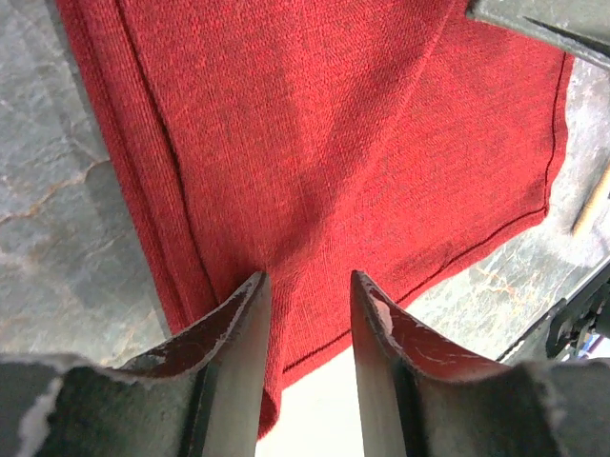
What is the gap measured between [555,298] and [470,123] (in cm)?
26.6

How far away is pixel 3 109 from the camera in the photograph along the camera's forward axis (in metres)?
0.093

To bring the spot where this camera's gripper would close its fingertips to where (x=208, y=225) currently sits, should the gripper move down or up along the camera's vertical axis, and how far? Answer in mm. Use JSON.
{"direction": "up", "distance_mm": 20}

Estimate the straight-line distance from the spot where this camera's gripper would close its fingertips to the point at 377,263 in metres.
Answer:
0.054

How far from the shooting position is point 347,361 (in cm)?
20.9

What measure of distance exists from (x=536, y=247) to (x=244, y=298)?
0.274 m

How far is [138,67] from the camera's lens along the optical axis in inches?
4.07

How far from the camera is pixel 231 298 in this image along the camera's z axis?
115 millimetres

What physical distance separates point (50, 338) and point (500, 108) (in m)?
0.216

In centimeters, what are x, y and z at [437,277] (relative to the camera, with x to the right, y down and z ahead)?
(7.3, 2.7, 22.4)

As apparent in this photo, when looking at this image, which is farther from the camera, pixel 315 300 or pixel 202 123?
pixel 315 300

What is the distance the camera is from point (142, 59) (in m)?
0.103

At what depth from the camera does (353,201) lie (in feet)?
0.548

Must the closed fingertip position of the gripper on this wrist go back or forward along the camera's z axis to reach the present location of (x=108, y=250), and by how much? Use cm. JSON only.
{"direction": "back", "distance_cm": 3.1}

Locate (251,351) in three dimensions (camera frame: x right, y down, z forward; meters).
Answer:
(-0.013, 0.030, 0.101)

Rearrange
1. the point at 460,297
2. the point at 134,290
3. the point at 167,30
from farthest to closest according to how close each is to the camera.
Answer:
the point at 460,297, the point at 134,290, the point at 167,30

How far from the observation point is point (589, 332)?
1.439ft

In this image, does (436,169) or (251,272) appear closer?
(251,272)

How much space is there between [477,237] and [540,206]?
6.6cm

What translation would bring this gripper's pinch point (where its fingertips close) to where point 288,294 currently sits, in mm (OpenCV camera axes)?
(-8, 7, 13)

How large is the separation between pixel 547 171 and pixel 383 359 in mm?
235

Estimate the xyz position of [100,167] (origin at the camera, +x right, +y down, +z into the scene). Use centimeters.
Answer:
(-5.4, -1.6, 10.9)

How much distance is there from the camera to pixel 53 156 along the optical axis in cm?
10.2

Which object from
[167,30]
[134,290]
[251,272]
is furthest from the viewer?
[251,272]

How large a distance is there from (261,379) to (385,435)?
5.1cm

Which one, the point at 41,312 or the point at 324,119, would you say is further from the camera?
the point at 324,119

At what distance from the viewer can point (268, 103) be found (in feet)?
0.427
